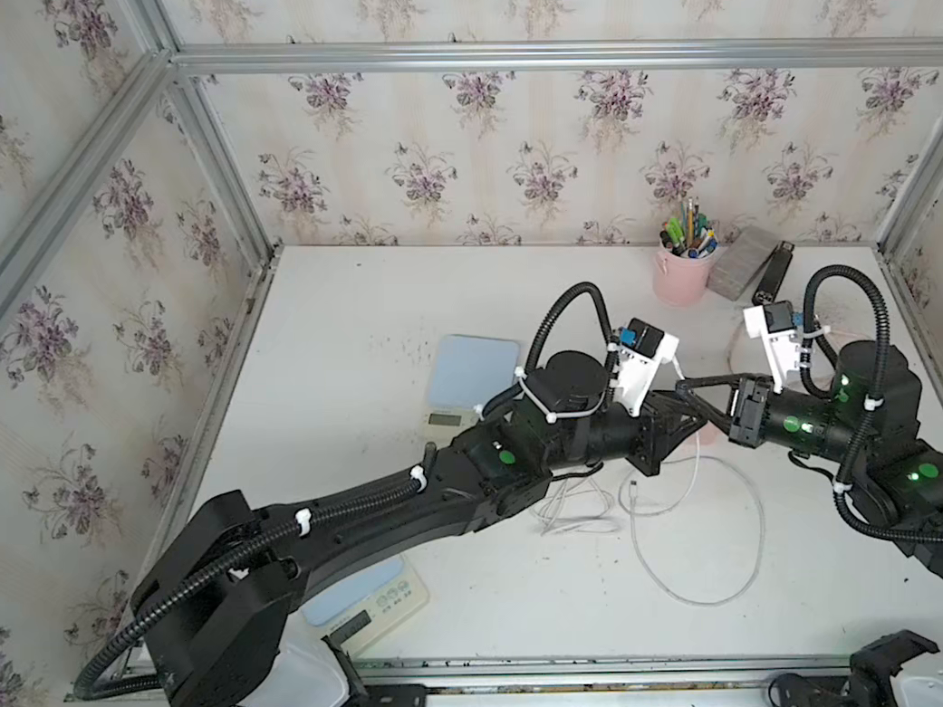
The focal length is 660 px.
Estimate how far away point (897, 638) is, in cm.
68.7
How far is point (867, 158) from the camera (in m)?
1.128
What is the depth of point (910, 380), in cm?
55.6
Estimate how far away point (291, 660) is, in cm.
53.1
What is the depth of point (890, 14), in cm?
94.5
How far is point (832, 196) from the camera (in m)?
1.190
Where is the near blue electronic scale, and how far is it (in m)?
(366, 608), 0.803 m
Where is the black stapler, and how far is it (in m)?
(778, 262), 1.188 m
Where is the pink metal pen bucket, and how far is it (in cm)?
(680, 281), 111.0 cm
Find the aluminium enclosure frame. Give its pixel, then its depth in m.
(174, 64), 0.931 m
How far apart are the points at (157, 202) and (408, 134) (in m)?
0.379
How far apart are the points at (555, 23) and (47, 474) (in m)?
0.858
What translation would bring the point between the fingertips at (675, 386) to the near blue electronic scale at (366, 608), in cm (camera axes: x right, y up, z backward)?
-35.9, -28.0, -8.8
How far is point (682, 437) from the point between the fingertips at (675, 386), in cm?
5.6
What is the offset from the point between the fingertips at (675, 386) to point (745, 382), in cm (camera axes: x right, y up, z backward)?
6.0, 1.0, 5.8
